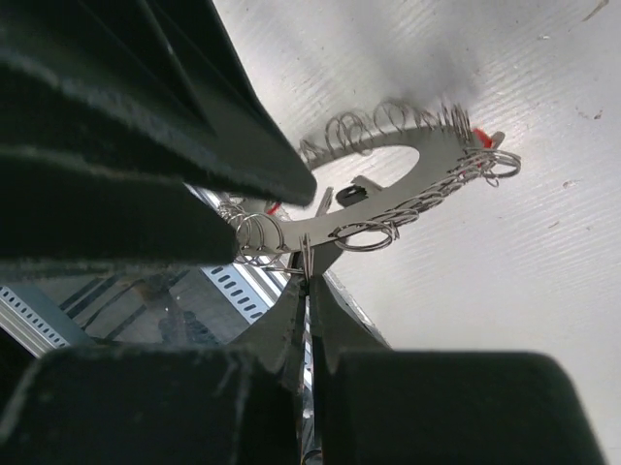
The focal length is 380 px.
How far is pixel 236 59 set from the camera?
0.288ft

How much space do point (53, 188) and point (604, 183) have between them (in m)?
0.284

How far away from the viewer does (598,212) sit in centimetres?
24.2

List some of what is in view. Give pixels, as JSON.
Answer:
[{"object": "keyring", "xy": [441, 160]}]

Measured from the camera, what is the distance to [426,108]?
9.54 inches

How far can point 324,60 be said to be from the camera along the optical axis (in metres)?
0.246

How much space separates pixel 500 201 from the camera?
10.16 inches

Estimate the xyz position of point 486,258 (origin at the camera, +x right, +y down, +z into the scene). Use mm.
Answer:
(131, 17, 283)

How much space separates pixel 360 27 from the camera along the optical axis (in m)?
0.230

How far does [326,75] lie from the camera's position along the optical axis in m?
0.251

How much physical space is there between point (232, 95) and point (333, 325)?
0.196 feet

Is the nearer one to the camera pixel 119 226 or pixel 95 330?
pixel 119 226

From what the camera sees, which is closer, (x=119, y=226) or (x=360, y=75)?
(x=119, y=226)

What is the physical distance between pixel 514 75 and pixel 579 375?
253 mm

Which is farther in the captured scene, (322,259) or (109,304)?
(109,304)

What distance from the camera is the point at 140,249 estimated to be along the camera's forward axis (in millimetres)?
92

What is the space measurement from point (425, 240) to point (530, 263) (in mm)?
76

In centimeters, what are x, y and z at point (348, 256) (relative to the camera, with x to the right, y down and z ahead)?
(3.1, 1.8, 32.2)
